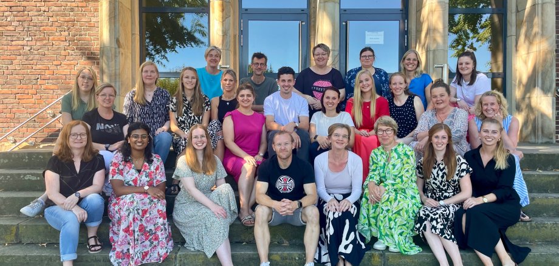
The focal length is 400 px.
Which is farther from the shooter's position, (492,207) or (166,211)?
(166,211)

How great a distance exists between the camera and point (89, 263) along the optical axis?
351 centimetres

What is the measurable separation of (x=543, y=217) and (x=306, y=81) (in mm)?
2990

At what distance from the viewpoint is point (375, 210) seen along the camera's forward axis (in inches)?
144

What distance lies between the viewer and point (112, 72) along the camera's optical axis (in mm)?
6660

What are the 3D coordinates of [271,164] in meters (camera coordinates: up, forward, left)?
(-0.29, 3.70, 0.07)

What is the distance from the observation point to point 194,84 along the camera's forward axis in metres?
4.59

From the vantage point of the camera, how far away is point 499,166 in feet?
11.9

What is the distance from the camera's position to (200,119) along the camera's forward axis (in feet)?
15.2

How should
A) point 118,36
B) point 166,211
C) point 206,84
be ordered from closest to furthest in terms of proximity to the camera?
point 166,211
point 206,84
point 118,36

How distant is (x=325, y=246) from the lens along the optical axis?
3.53 m

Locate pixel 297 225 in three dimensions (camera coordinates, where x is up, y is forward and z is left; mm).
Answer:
(-860, 3771, -167)

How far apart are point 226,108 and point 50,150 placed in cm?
225

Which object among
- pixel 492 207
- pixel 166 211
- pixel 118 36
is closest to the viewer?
pixel 492 207

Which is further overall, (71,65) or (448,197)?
(71,65)

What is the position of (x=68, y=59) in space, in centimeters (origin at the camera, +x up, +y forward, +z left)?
(129, 710, 371)

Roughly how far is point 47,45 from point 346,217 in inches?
247

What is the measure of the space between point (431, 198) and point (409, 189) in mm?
251

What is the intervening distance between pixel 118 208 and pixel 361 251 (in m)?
2.15

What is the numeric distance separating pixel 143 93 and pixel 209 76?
3.56 feet

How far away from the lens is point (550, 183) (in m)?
4.44

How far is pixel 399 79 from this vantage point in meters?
4.57

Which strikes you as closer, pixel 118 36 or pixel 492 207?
pixel 492 207
